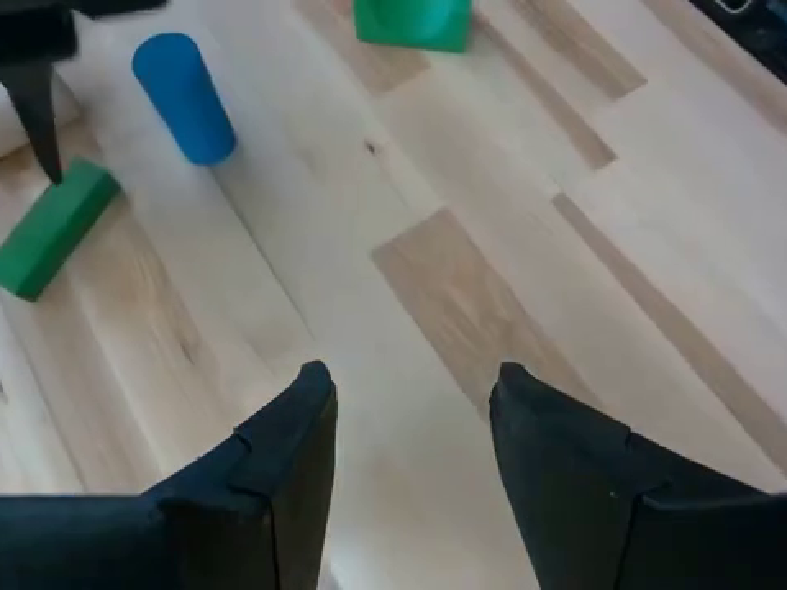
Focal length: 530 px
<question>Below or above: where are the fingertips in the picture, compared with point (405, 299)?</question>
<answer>below</answer>
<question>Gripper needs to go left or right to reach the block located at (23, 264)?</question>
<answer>left</answer>
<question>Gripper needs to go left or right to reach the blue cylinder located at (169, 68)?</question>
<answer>left</answer>
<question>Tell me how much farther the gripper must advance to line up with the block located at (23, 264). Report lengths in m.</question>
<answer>0.145 m</answer>
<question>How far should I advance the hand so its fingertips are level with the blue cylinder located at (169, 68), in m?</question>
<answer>0.147 m</answer>
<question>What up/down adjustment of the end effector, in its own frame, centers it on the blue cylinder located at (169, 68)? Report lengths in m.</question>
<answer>up by 0.072 m</answer>
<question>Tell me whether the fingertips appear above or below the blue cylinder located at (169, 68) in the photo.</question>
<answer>below</answer>
